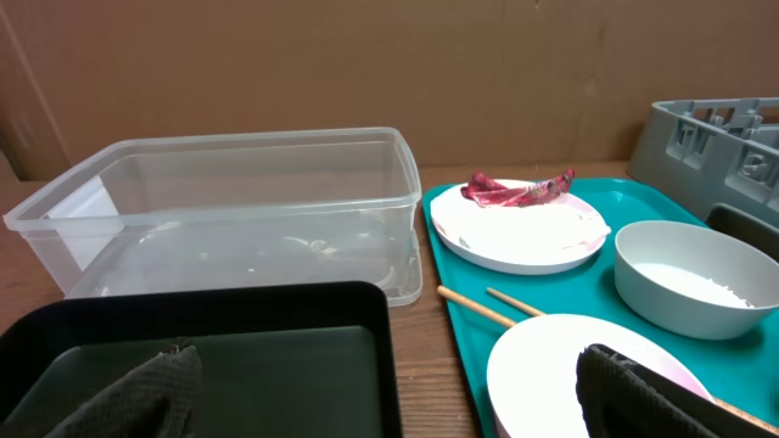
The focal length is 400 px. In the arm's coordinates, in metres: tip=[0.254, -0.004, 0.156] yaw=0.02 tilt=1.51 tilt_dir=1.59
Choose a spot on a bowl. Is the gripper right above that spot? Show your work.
Bowl: at (690, 271)
Where the gripper would land: below the image
Error right in the image ≈ 0.281 m
Error up in the image ≈ 0.227 m
Image right, in the arm's axes = (cos(yaw), sin(yaw)) = (cos(0.02), sin(0.02)) = (1.000, 0.020)
Image up, in the arm's axes = (-sin(yaw), cos(yaw)) = (-0.020, 1.000)
Move = error right * image right + error up * image up = 0.281 * (1.000, 0.020) + 0.227 * (-0.020, 1.000) = (0.276, 0.233) m
Goal = tip + move = (0.254, -0.004) + (0.276, 0.233) = (0.530, 0.229) m
Length of the move = sqrt(0.276^2 + 0.233^2) = 0.361 m
Lined up (within 0.02 m)? 0.361 >= 0.02, so no
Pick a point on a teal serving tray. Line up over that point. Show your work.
Teal serving tray: at (734, 365)
Where the gripper would land: below the image
Error right in the image ≈ 0.251 m
Error up in the image ≈ 0.129 m
Image right, in the arm's axes = (cos(yaw), sin(yaw)) = (cos(0.02), sin(0.02)) = (1.000, 0.020)
Image up, in the arm's axes = (-sin(yaw), cos(yaw)) = (-0.020, 1.000)
Move = error right * image right + error up * image up = 0.251 * (1.000, 0.020) + 0.129 * (-0.020, 1.000) = (0.248, 0.134) m
Goal = tip + move = (0.254, -0.004) + (0.248, 0.134) = (0.502, 0.130) m
Length of the move = sqrt(0.248^2 + 0.134^2) = 0.282 m
Lined up before moving (within 0.02 m)? 0.282 >= 0.02, so no
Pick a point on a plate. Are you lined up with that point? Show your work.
Plate: at (533, 253)
Where the gripper would land: below the image
Error right in the image ≈ 0.145 m
Error up in the image ≈ 0.264 m
Image right, in the arm's axes = (cos(yaw), sin(yaw)) = (cos(0.02), sin(0.02)) = (1.000, 0.020)
Image up, in the arm's axes = (-sin(yaw), cos(yaw)) = (-0.020, 1.000)
Move = error right * image right + error up * image up = 0.145 * (1.000, 0.020) + 0.264 * (-0.020, 1.000) = (0.140, 0.267) m
Goal = tip + move = (0.254, -0.004) + (0.140, 0.267) = (0.394, 0.263) m
Length of the move = sqrt(0.140^2 + 0.267^2) = 0.301 m
Lined up (within 0.02 m)? 0.301 >= 0.02, so no
